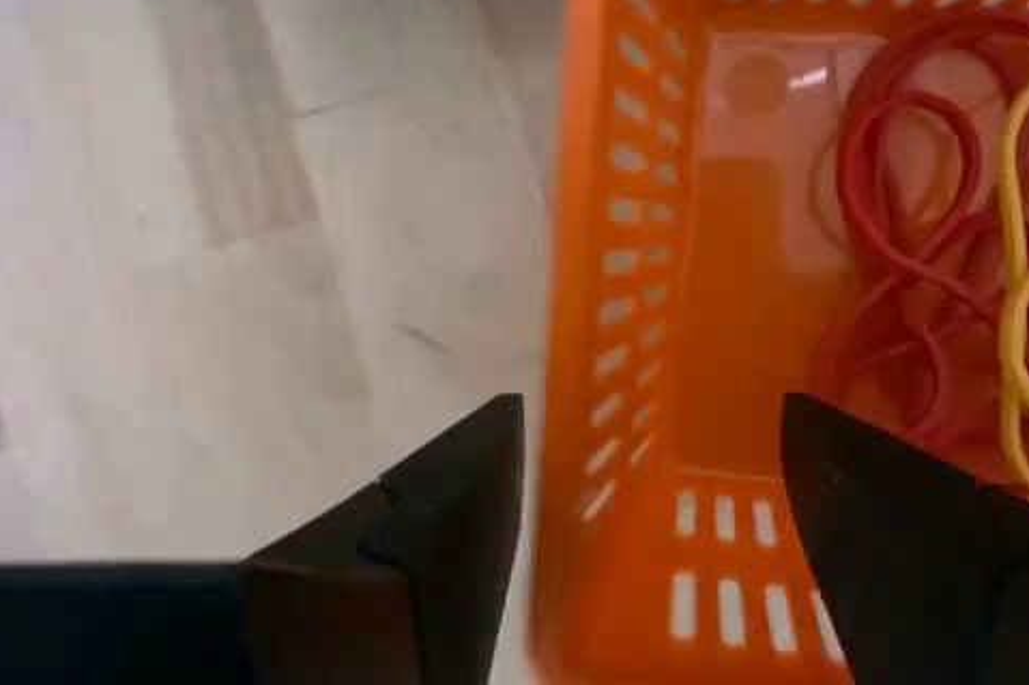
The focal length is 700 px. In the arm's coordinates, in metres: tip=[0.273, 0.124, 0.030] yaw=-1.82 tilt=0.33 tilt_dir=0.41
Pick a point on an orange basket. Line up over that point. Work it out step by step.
Orange basket: at (634, 235)
Going straight down, the gripper lands at: (650, 419)
Error right in the image ~ -0.001 m
Error up in the image ~ 0.029 m
Image right, in the arm's axes = (cos(yaw), sin(yaw)) = (cos(-1.82), sin(-1.82)) = (-0.247, -0.969)
Image up, in the arm's axes = (-sin(yaw), cos(yaw)) = (0.969, -0.247)
Move = error right * image right + error up * image up = -0.001 * (-0.247, -0.969) + 0.029 * (0.969, -0.247) = (0.028, -0.006) m
New position = tip + move = (0.273, 0.124) + (0.028, -0.006) = (0.301, 0.118) m
Distance to move = sqrt(0.028**2 + (-0.006)**2) = 0.029 m
Lined up before moving (within 0.02 m)? 0.029 >= 0.02, so no
